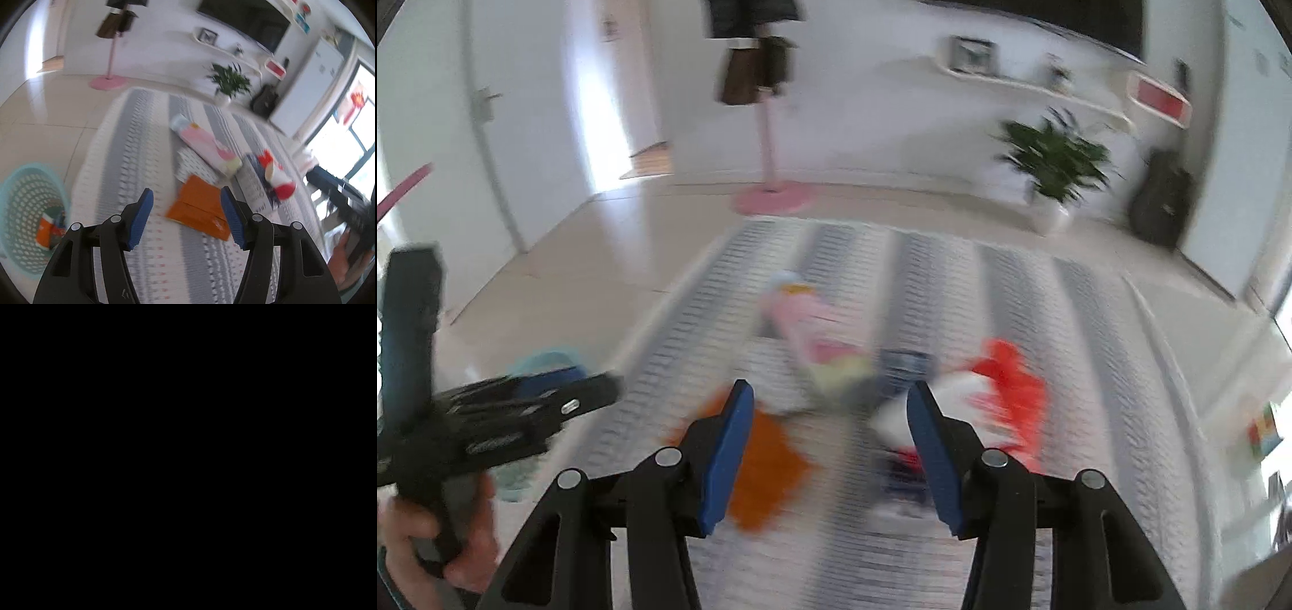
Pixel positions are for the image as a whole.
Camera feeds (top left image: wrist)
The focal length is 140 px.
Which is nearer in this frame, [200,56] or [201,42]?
[201,42]

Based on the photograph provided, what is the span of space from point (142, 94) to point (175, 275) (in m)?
0.436

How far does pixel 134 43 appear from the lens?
1070 mm

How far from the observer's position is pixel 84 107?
83.1cm

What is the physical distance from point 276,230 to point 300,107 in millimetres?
2212

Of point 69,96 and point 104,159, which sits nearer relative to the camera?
point 104,159

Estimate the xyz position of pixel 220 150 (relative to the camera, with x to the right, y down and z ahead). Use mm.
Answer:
(64, -9, 272)

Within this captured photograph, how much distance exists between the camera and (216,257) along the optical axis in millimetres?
174

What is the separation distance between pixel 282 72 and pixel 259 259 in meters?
2.105

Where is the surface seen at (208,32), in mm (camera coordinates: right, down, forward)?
(213, -1260, 1091)

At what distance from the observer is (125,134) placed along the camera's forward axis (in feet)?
0.892

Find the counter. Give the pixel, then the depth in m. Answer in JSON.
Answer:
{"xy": [131, 150], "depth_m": 0.253}

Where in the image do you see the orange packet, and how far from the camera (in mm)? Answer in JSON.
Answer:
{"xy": [199, 209], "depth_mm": 203}

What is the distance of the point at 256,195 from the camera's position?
0.811 ft

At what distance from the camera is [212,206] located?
21.1 cm

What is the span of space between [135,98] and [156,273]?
0.403m

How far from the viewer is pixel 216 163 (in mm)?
274

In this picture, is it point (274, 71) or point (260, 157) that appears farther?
point (274, 71)

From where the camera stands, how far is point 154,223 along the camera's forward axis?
18.3cm
